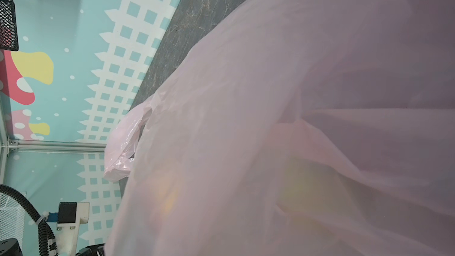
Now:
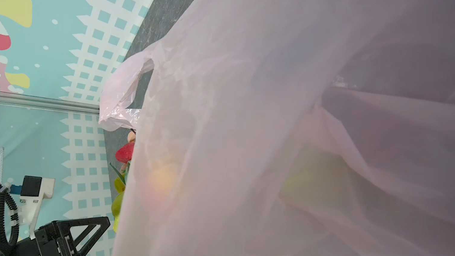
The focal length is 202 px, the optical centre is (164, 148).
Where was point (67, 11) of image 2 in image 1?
[82, 68]
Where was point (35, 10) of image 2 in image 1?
[56, 70]
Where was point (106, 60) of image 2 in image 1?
[117, 104]
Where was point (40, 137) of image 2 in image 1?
[58, 178]
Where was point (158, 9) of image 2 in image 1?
[161, 58]
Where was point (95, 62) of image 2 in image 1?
[107, 106]
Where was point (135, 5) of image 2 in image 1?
[141, 56]
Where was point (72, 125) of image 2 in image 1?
[87, 165]
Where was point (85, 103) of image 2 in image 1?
[99, 143]
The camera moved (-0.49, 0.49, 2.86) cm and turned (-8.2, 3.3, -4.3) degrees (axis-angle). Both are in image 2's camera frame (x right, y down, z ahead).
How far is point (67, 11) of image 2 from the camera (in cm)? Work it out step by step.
In image 1: (82, 68)
Lens distortion: small, but non-square pixels can throw off triangulation
Estimated depth ≈ 54.3 cm
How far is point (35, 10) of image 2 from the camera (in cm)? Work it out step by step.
In image 1: (56, 70)
Lens distortion: small, but non-square pixels can throw off triangulation
Estimated depth ≈ 52.6 cm
